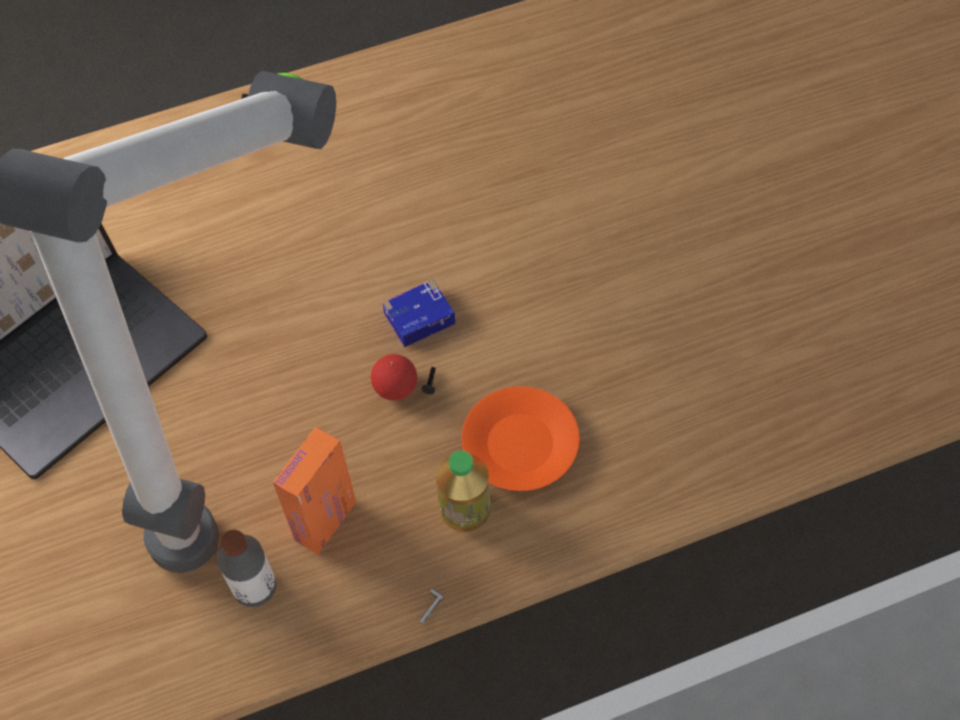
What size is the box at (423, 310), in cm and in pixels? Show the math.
Real size: about 8.9 cm
Edge pixels: (391, 325), (446, 300)
Size in the image = sqrt((446 - 391)^2 + (325 - 300)^2) = 60 px
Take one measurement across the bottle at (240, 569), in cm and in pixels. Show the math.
Real size: about 5.5 cm
Edge pixels: (225, 577), (266, 557)
Size in the image = sqrt((266 - 225)^2 + (577 - 557)^2) = 46 px
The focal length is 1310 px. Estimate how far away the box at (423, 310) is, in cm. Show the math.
Depth = focal length * real size / size in the image = 1310 * 8.9 / 60 = 194.3 cm
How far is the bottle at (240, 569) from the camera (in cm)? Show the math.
Depth = focal length * real size / size in the image = 1310 * 5.5 / 46 = 156.6 cm
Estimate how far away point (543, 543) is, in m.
1.732
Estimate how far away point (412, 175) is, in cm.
206.0
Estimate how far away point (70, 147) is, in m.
2.110
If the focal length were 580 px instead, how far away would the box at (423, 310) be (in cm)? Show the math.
Depth = focal length * real size / size in the image = 580 * 8.9 / 60 = 86.0 cm
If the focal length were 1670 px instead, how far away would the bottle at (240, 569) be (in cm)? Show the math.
Depth = focal length * real size / size in the image = 1670 * 5.5 / 46 = 199.7 cm
